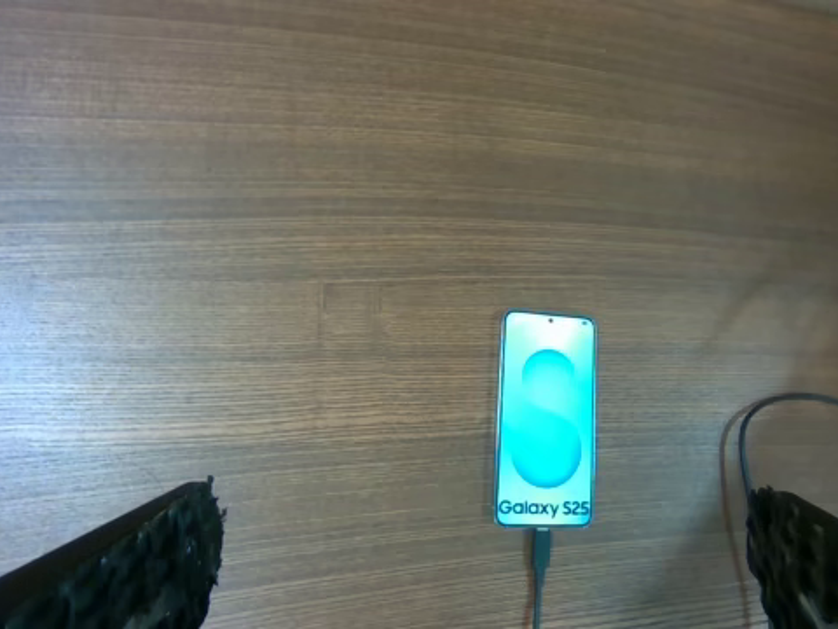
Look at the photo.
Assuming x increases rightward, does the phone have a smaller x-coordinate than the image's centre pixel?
No
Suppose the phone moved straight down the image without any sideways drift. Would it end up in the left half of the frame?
No
